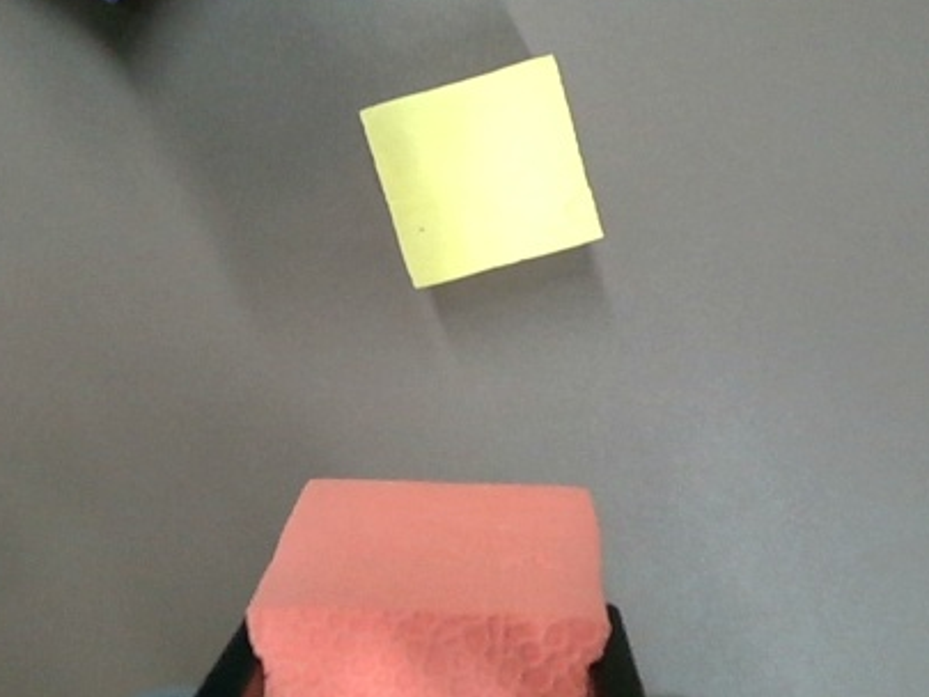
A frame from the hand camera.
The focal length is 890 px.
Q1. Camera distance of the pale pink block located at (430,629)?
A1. Approximately 13.2 centimetres

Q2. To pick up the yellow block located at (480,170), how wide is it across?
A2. Approximately 6.2 centimetres

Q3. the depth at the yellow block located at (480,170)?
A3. Approximately 27.9 centimetres

